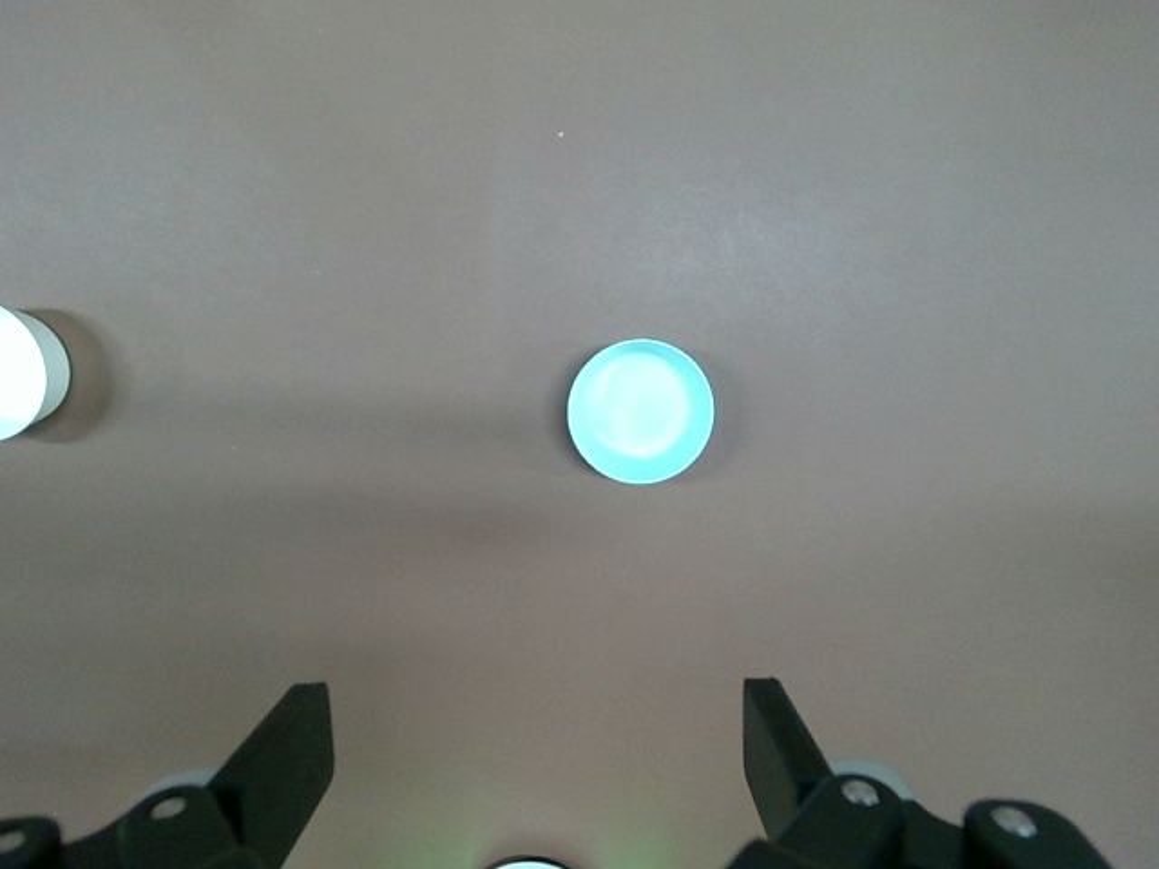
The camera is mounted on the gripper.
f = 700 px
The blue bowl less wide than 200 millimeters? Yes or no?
Yes.

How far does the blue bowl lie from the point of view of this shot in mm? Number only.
607

